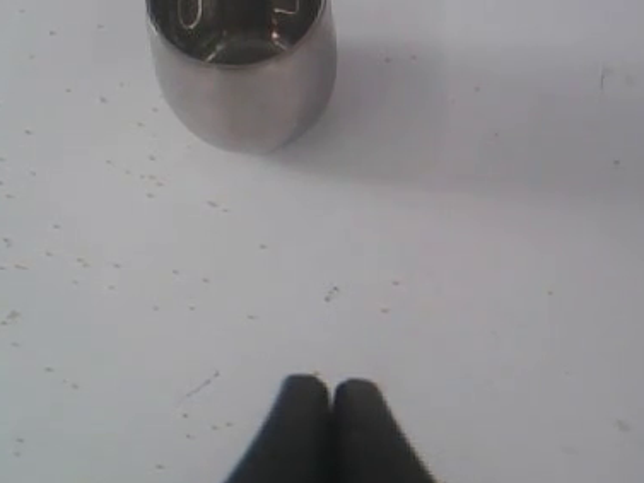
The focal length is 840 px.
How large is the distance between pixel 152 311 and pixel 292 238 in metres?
0.065

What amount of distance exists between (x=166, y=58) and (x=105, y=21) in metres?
0.110

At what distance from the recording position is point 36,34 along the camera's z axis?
400mm

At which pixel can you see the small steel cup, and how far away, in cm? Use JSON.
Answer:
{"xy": [241, 31], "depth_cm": 36.7}

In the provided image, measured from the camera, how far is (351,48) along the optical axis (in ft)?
1.286

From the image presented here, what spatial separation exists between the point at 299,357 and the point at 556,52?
0.185 m

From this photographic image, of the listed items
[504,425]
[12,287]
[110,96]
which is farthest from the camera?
[110,96]

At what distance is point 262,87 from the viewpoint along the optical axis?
312 millimetres

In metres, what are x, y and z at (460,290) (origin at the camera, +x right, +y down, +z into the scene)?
(0.057, 0.020, 0.343)

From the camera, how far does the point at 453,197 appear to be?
360 mm

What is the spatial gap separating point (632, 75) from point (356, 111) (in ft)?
0.415

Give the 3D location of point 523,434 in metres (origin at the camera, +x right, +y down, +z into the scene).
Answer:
(0.077, 0.073, 0.320)

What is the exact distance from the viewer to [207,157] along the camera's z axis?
1.218ft

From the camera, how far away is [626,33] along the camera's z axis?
39.0cm

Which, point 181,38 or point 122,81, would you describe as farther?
point 122,81

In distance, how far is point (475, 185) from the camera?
36.2 cm

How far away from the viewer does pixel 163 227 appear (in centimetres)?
35.9

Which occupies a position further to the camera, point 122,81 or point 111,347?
point 122,81
